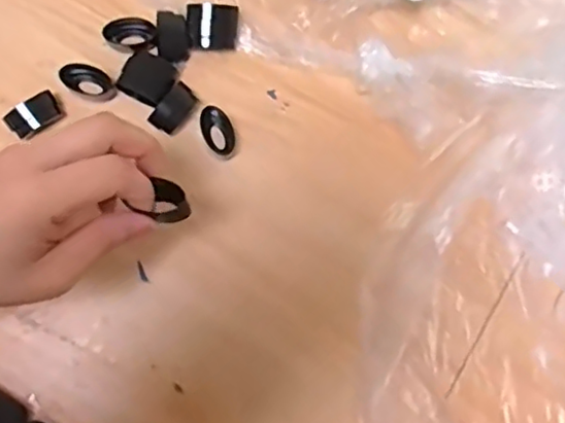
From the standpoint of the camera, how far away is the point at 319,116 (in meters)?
0.439

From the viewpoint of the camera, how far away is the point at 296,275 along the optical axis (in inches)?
16.19

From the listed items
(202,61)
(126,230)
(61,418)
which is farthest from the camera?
(202,61)

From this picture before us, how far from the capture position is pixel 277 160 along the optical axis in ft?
1.415

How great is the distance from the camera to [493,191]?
0.426 meters

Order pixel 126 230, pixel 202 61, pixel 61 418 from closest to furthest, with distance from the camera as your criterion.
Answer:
pixel 126 230, pixel 61 418, pixel 202 61

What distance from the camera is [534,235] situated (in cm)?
42.6

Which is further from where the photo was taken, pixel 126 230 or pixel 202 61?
pixel 202 61

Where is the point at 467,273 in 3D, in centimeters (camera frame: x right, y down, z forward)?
(12.0, 4.0, 42.4)

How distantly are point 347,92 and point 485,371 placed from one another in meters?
0.202

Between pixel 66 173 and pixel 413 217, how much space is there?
22.1 centimetres

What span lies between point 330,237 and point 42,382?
0.198m

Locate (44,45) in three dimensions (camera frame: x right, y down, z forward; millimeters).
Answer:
(-158, -111, 427)

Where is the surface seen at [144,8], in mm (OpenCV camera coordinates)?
(-93, -138, 435)

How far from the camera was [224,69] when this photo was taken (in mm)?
438

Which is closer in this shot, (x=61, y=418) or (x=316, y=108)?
(x=61, y=418)

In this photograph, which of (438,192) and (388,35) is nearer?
(438,192)

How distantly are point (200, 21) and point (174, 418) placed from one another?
0.257 meters

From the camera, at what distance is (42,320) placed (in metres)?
0.396

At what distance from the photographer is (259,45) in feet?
1.456

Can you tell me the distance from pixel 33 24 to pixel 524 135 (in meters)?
0.331

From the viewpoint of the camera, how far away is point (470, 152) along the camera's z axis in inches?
16.22

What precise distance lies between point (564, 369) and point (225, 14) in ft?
1.050
